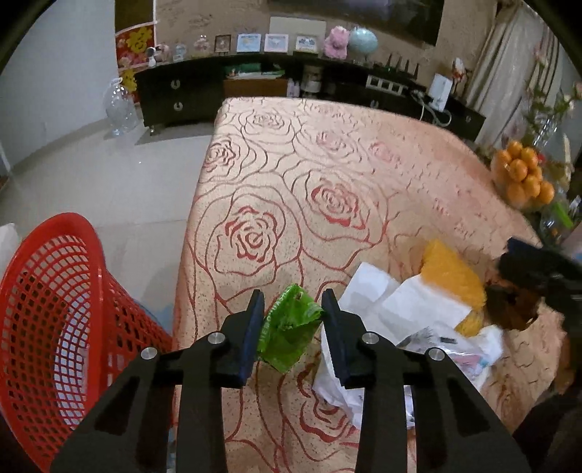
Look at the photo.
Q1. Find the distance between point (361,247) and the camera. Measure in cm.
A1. 20 centimeters

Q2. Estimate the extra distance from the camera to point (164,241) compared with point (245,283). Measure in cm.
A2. 49 centimeters

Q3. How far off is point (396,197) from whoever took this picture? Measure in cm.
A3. 26 centimeters

